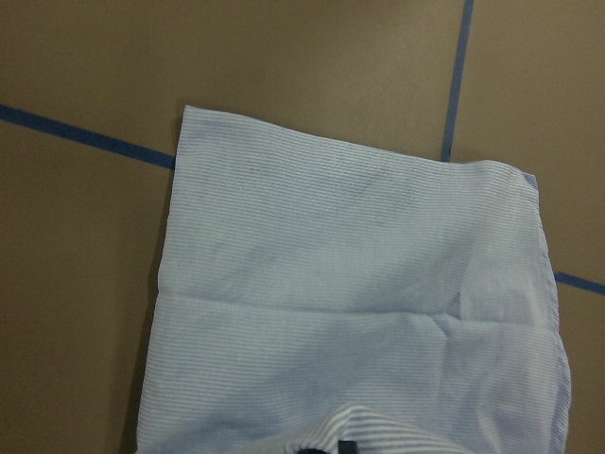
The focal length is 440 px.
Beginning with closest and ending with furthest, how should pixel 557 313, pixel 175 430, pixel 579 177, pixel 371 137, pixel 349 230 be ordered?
pixel 175 430 → pixel 349 230 → pixel 371 137 → pixel 557 313 → pixel 579 177

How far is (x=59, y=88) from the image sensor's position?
300 millimetres

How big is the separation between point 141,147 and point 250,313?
141 mm

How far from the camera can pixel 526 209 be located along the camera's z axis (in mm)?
400

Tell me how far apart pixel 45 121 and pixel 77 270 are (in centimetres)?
10.2

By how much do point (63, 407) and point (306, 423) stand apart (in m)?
0.163

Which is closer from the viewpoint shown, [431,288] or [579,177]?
[431,288]

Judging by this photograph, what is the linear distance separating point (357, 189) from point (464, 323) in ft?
0.481

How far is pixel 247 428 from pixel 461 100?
1.073 ft

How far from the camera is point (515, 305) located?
0.385 m

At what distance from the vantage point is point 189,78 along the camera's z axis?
32.7 centimetres

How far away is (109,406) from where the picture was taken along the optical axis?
0.947ft

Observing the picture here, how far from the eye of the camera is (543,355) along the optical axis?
0.393 m

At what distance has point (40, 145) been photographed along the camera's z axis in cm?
29.3

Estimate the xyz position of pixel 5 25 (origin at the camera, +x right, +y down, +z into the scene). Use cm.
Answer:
(-20.1, -13.8, 29.4)

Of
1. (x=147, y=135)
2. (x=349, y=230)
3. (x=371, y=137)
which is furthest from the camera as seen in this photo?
(x=371, y=137)

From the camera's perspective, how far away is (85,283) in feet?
0.962

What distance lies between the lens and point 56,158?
295 millimetres

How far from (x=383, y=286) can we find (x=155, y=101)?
21.9 cm

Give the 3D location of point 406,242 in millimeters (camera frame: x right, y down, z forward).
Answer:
(83, 10, 351)

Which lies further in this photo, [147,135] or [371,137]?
[371,137]

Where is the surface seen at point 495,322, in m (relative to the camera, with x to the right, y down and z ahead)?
(0.166, 0.080, 0.379)

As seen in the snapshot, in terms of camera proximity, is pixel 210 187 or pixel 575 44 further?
pixel 575 44
